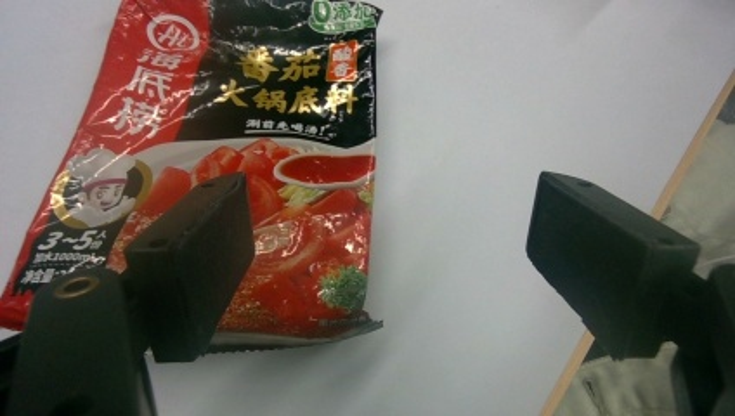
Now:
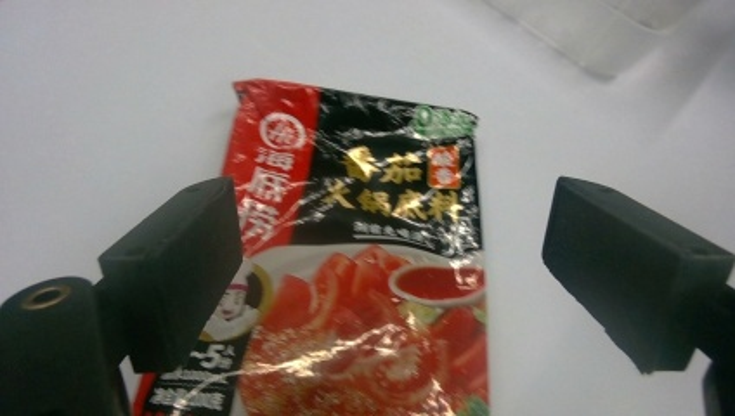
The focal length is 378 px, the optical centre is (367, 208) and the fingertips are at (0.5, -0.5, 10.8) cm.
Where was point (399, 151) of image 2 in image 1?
[297, 49]
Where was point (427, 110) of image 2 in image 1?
[325, 4]
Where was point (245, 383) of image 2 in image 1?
[115, 260]
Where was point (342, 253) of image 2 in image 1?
[229, 147]
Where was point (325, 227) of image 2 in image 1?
[213, 124]
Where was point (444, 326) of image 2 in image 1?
[325, 205]
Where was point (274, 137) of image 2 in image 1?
[163, 40]
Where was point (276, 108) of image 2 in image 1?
[165, 9]
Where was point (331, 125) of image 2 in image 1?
[225, 25]
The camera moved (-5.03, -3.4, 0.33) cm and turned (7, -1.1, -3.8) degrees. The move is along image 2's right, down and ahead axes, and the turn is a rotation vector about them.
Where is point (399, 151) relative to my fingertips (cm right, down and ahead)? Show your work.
Match in image 1: (297, 49)
Lens distortion: small
Corrected for the turn = (297, 49) rotated by (-7, 1.1, 3.8) degrees = (316, 98)
Parallax in x = 316 - 399 = -83 px
Pixels from centre = 316 - 367 = -51 px
Depth = (focal length · move right - pixels from centre · move ahead) / parallax = (378 · (-5.03) - (-51) · 0.33) / (-83) = (-1901.34 - (-16.83)) / (-83) = -1884.51 / (-83) = 22.7 cm
Right of the camera = (x - centre x) · depth / focal length = (399 - 367) · 22.7 / 378 = 1.9 cm
Down from the camera = (y - centre y) · depth / focal length = (151 - 208) · 22.7 / 378 = -3.4 cm
Offset = (right, down, depth) - fingertips = (1.9, -3.4, 22.7) - (0.5, -0.5, 10.8) = (1.4, -2.9, 11.9) cm
Between the fingers? no
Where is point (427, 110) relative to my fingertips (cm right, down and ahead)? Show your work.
Match in image 1: (325, 4)
Lens distortion: small
Corrected for the turn = (325, 4) rotated by (-7, 1.1, 3.8) degrees = (346, 59)
Parallax in x = 346 - 427 = -81 px
Pixels from centre = 346 - 367 = -21 px
Depth = (focal length · move right - pixels from centre · move ahead) / parallax = (378 · (-5.03) - (-21) · 0.33) / (-81) = (-1901.34 - (-6.93)) / (-81) = -1894.41 / (-81) = 23.4 cm
Right of the camera = (x - centre x) · depth / focal length = (427 - 367) · 23.4 / 378 = 3.7 cm
Down from the camera = (y - centre y) · depth / focal length = (110 - 208) · 23.4 / 378 = -6.1 cm
Offset = (right, down, depth) - fingertips = (3.7, -6.1, 23.4) - (0.5, -0.5, 10.8) = (3.2, -5.6, 12.6) cm
Between the fingers? no
